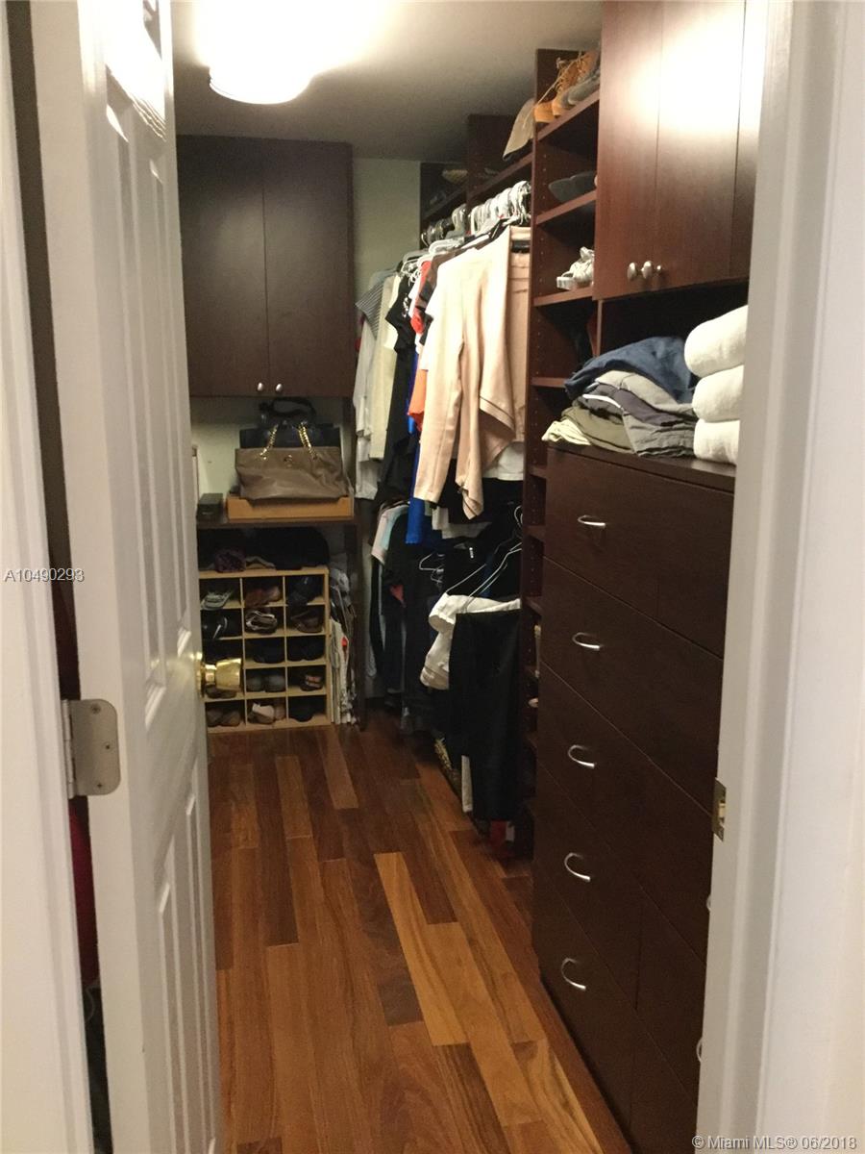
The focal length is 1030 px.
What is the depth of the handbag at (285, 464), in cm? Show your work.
Opposite edges: (235, 463), (343, 463)
True span: about 40.1 cm
Apparent span = 343 - 235 = 108 px
Distance = focal length * true span / apparent span = 1030 * 40.1 / 108 = 382.4 cm
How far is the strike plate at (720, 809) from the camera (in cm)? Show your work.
Opposite edges: (720, 781), (717, 838)
True span: about 5.6 cm
Apparent span = sqrt((720 - 717)^2 + (838 - 781)^2) = 57 px
Distance = focal length * true span / apparent span = 1030 * 5.6 / 57 = 101.2 cm
